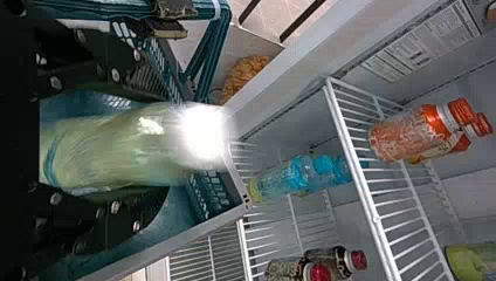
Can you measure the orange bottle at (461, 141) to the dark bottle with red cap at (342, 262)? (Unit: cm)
31.8
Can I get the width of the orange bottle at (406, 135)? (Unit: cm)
6.1
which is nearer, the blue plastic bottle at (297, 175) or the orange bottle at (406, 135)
orange bottle
